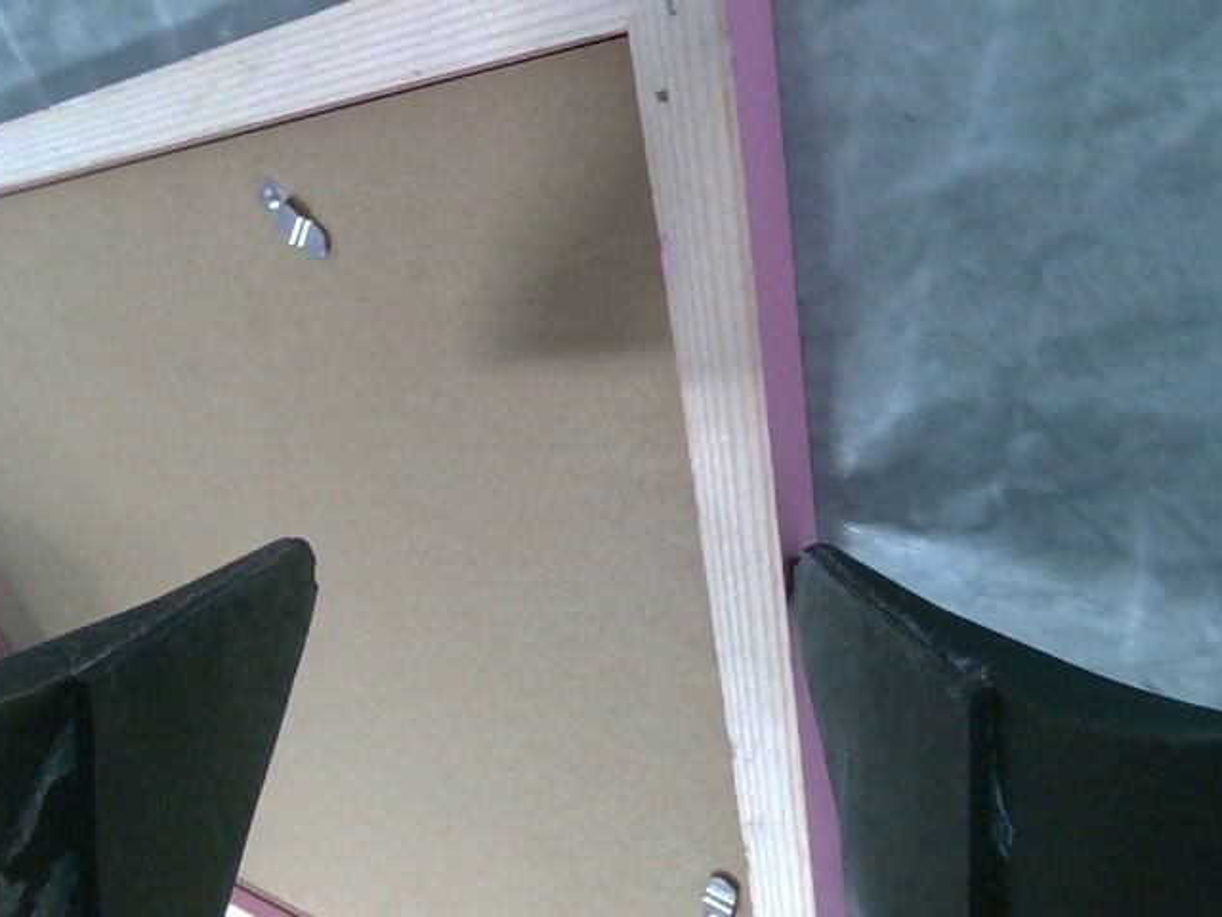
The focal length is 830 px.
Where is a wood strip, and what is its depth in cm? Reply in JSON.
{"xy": [369, 48], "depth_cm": 15.9}
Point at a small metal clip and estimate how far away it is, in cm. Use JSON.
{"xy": [302, 234], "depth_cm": 19.5}
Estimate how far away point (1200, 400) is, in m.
0.12
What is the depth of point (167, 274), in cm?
22.8
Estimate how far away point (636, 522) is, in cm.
17.7
